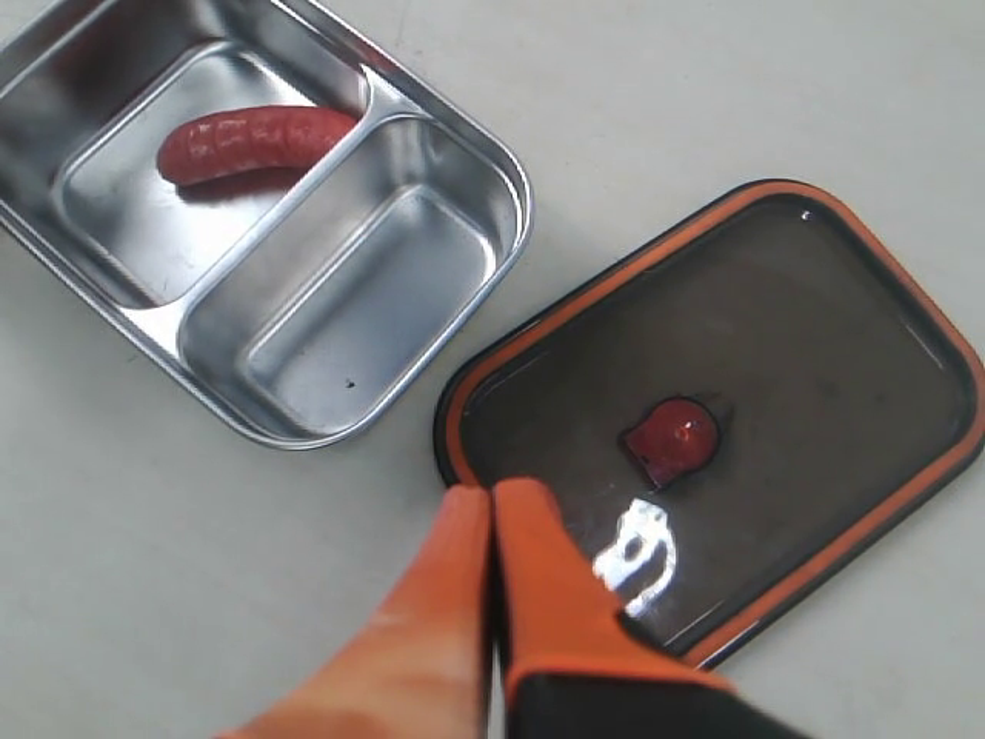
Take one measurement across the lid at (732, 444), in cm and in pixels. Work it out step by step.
True size ≈ 16.0 cm
Edge pixels: (598, 275), (832, 571)
Apparent size = √((832 - 598)² + (571 - 275)²) = 377 px
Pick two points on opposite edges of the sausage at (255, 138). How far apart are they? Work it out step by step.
True size ≈ 2.7 cm
Edge pixels: (251, 108), (260, 168)
Apparent size = √((260 - 251)² + (168 - 108)²) = 61 px
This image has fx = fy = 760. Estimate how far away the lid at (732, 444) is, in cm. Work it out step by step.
Depth = focal length × true size / apparent size = 760 × 16.0 / 377 = 32.3 cm
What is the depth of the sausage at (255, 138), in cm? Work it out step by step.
Depth = focal length × true size / apparent size = 760 × 2.7 / 61 = 33.6 cm
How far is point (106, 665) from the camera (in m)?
0.31
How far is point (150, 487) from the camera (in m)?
0.33
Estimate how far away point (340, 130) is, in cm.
35.5
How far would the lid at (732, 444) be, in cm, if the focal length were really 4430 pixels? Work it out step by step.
Depth = focal length × true size / apparent size = 4430 × 16.0 / 377 = 188.0 cm
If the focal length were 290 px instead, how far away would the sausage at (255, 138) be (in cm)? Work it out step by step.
Depth = focal length × true size / apparent size = 290 × 2.7 / 61 = 12.8 cm
